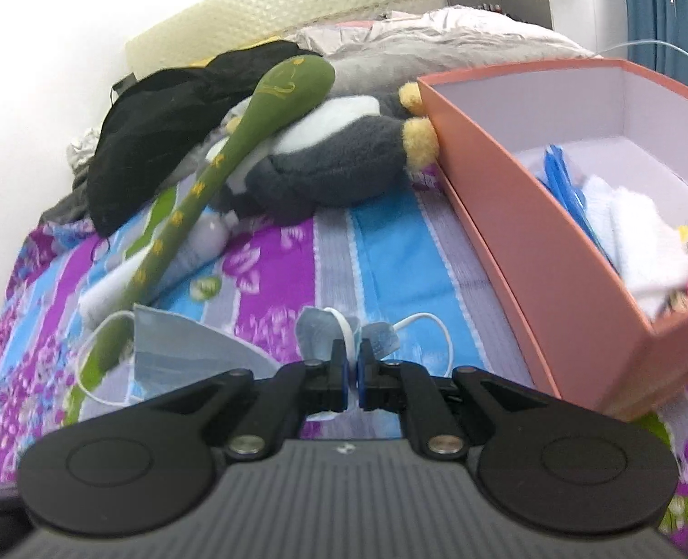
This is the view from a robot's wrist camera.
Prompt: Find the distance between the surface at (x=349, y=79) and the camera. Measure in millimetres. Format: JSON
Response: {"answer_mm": 531}

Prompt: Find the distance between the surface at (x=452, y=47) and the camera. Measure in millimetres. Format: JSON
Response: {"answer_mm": 534}

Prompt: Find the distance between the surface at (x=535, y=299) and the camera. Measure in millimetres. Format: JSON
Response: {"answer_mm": 162}

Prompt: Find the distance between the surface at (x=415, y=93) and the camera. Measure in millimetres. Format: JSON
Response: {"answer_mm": 338}

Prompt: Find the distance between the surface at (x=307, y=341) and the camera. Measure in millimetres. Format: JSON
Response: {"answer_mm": 154}

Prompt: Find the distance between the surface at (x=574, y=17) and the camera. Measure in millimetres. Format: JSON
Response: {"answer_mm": 1093}

